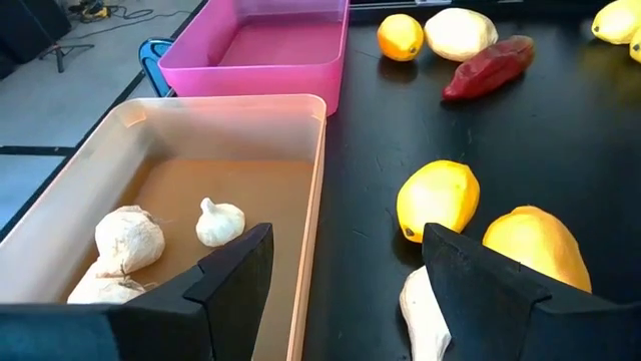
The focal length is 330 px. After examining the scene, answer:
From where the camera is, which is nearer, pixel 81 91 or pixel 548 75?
pixel 548 75

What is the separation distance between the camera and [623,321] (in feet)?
0.142

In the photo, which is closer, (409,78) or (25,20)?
(409,78)

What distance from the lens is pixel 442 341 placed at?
18.3 centimetres

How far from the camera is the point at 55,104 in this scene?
6.710ft

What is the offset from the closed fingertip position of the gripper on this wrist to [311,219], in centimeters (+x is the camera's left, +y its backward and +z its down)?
(1.7, -9.2, 0.3)

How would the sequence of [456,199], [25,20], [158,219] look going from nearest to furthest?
[456,199] < [158,219] < [25,20]

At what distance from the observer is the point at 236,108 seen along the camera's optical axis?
0.278 meters

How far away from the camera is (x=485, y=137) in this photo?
12.06 inches

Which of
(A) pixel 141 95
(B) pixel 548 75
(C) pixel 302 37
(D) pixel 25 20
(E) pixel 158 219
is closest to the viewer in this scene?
(E) pixel 158 219

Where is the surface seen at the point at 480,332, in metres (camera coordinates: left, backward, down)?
(-0.037, -0.075, 0.035)

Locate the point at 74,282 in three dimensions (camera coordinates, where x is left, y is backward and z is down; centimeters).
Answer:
(18.5, -23.9, 7.4)

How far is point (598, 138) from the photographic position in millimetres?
292

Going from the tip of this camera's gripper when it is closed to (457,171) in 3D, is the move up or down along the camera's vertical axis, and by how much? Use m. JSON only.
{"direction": "up", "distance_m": 0.027}

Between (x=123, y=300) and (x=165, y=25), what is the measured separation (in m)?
3.086

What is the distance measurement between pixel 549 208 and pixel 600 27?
11.28 inches

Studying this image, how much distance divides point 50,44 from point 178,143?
3267 mm

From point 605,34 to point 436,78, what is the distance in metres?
0.209

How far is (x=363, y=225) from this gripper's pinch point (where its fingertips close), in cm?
15.0

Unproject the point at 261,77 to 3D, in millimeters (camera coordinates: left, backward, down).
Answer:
(57, -306, -99)

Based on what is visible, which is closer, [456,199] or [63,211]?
[456,199]

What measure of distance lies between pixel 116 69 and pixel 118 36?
0.575 m

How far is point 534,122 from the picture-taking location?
0.314 m

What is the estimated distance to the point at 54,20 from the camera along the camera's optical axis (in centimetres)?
264.0

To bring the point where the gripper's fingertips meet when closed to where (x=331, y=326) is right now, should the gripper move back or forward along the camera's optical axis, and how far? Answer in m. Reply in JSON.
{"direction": "forward", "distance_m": 0.100}

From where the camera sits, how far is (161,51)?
1.382 ft
